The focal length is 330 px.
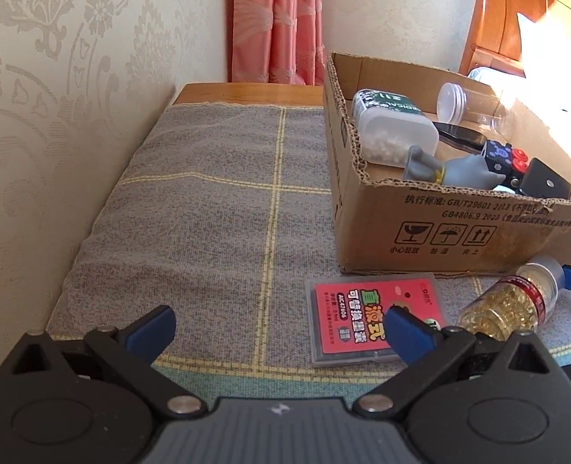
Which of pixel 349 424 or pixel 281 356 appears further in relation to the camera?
pixel 281 356

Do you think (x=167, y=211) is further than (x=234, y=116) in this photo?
No

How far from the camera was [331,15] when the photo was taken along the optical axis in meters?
1.106

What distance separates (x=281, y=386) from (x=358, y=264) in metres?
0.088

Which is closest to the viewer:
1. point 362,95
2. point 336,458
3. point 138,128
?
point 336,458

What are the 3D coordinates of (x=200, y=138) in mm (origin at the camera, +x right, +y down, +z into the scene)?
(-83, -91, 300)

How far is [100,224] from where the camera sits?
222 millimetres

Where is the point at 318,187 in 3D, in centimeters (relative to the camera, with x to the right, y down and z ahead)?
(2.8, -3.7, 26.8)

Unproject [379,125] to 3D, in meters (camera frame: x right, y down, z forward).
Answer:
(0.072, -0.081, 0.232)

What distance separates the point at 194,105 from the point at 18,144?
0.243 meters

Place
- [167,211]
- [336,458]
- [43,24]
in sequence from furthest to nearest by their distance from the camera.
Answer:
[167,211] → [43,24] → [336,458]

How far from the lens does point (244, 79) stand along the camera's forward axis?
31.38 inches

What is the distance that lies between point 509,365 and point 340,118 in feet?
0.622

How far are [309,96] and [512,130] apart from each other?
271 millimetres

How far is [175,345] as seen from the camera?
6.73 inches

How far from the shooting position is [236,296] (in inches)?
7.68

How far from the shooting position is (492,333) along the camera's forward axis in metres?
0.145

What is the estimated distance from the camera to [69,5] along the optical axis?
146 millimetres

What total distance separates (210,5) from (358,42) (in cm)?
89.3

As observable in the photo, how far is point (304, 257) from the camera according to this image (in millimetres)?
217

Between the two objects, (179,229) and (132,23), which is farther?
(132,23)

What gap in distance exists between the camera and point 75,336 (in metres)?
0.160

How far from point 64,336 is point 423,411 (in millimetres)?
198
